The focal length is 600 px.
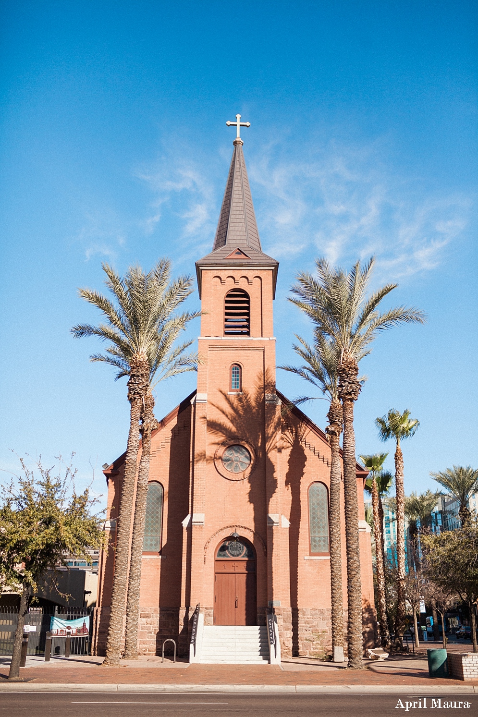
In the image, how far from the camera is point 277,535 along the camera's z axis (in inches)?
971

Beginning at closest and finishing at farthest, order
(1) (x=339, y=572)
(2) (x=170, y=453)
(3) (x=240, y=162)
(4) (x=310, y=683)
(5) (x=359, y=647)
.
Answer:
1. (4) (x=310, y=683)
2. (5) (x=359, y=647)
3. (1) (x=339, y=572)
4. (2) (x=170, y=453)
5. (3) (x=240, y=162)

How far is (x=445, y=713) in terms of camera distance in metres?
11.4

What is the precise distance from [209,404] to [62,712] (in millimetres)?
17047

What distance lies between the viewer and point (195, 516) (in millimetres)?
24859

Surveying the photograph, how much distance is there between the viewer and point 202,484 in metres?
25.4

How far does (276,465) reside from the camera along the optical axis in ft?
85.7

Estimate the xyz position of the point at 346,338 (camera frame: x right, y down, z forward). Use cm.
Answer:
(395, -74, 2214)

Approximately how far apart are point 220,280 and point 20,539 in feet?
54.0

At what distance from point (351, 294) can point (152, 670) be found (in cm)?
1452

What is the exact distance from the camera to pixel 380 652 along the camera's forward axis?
25219mm

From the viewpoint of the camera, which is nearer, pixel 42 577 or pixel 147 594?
pixel 42 577

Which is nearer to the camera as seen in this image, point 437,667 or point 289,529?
point 437,667

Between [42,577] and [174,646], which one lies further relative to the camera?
[174,646]

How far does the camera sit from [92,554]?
49.2 m

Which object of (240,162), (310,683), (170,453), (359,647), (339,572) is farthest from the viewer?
(240,162)

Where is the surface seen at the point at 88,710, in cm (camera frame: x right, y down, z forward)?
(-288, 676, 1152)

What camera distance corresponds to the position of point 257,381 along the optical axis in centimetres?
2802

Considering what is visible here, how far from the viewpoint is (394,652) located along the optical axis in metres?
27.6

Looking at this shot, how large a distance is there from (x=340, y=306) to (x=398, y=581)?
1505 centimetres

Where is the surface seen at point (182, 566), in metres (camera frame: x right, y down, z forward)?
(-2.35, 8.62, 24.91)

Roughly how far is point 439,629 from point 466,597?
33.4 m

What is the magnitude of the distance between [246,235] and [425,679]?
2230cm
